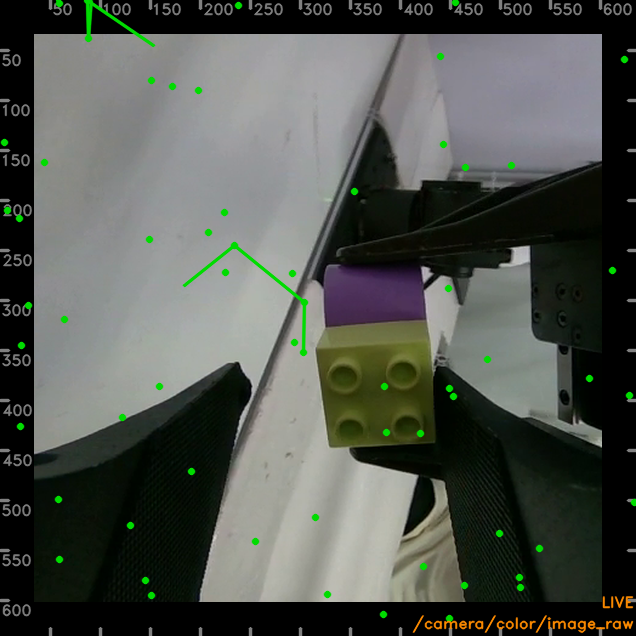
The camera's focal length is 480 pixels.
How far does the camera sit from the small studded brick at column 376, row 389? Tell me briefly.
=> Estimated at 4.9 inches.
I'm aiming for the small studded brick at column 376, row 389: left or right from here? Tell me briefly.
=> Should be right.
